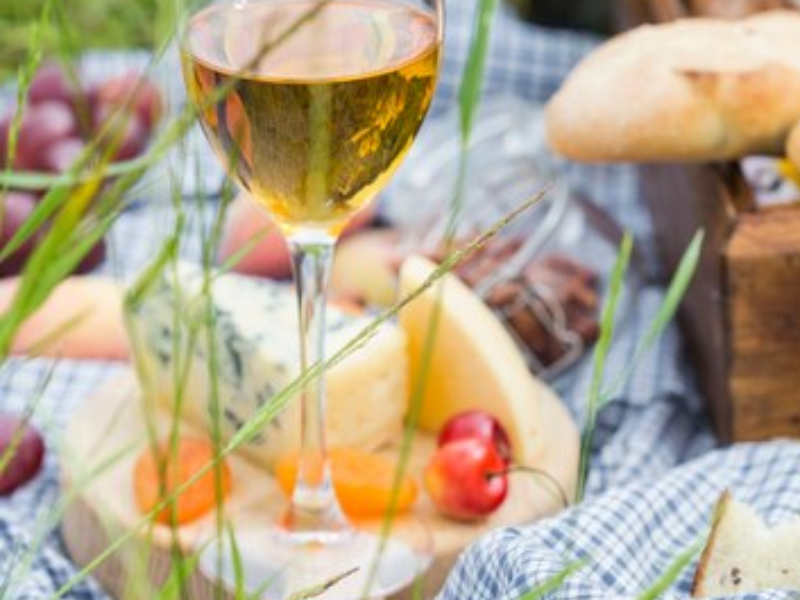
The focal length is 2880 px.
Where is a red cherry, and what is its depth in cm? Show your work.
Position in the image: (465, 478)
Endpoints: (424, 472), (506, 485)
Size in pixels = sqrt((506 - 424)^2 + (485 - 472)^2) = 83 px
Physical size ≈ 2.6 cm
Distance from the camera = focal length * physical size / size in pixels = 2880 * 2.6 / 83 = 90.2 cm
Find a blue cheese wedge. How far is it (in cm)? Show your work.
Position in the image: (257, 361)
Endpoints: (125, 318), (406, 406)
Size in pixels = sqrt((406 - 125)^2 + (406 - 318)^2) = 294 px
Physical size ≈ 9.5 cm
Distance from the camera = focal length * physical size / size in pixels = 2880 * 9.5 / 294 = 93.1 cm
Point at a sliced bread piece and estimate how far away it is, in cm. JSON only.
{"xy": [794, 542], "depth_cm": 84.6}
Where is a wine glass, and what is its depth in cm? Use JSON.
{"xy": [309, 141], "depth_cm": 76.1}
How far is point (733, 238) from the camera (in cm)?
92.6
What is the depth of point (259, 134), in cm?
76.3
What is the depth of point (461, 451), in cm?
89.9
